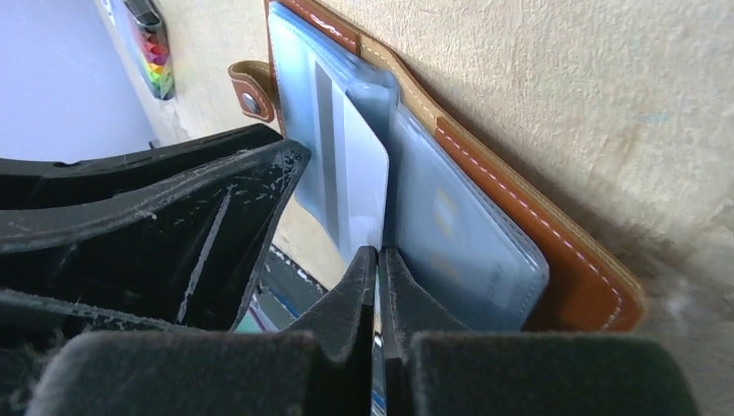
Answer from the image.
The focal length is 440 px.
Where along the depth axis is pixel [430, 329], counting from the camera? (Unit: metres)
0.079 metres.
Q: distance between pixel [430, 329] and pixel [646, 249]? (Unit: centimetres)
4.6 centimetres.
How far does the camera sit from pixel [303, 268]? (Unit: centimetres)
30.1 centimetres.
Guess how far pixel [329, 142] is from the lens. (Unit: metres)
0.153 metres.
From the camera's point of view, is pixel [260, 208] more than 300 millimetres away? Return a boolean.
False
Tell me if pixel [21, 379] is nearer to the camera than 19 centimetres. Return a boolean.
True
